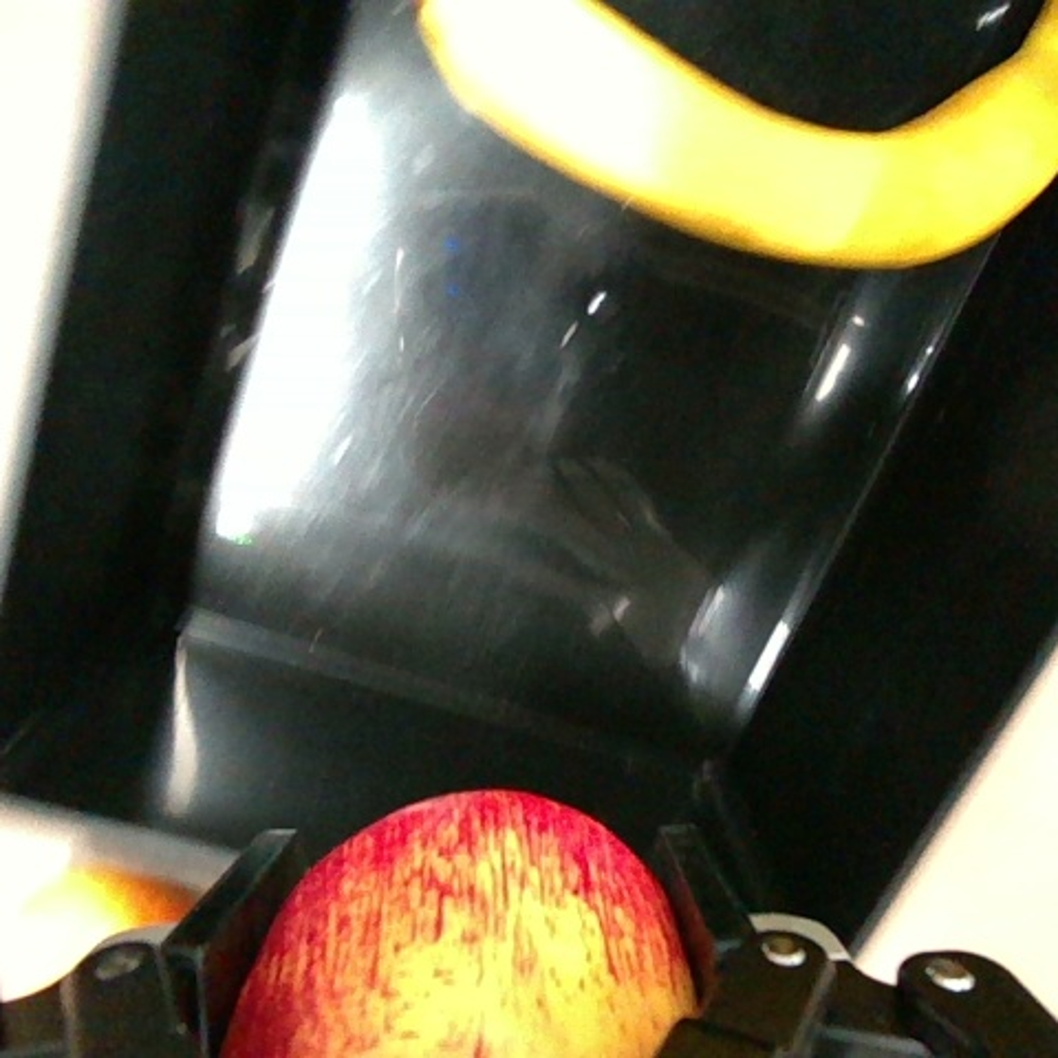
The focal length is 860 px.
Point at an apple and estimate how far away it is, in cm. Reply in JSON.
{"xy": [488, 924], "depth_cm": 10.6}
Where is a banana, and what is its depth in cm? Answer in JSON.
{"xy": [565, 78], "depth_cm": 21.0}
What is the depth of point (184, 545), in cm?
28.0
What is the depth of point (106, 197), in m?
0.173
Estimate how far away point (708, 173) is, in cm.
21.9
